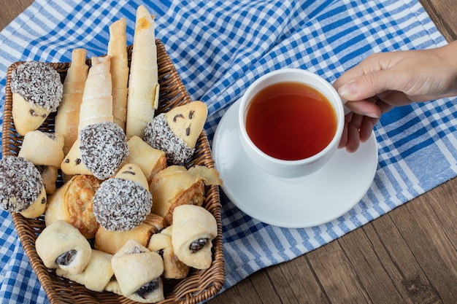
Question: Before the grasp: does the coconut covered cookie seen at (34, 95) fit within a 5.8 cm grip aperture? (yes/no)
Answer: Yes.

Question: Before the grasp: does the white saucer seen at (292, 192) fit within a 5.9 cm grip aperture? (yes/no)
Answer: No.

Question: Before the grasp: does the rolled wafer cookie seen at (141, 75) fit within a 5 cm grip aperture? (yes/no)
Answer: Yes.

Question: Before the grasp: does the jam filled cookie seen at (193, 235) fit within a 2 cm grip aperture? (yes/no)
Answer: No.

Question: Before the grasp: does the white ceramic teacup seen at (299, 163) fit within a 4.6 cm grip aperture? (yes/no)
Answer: No.

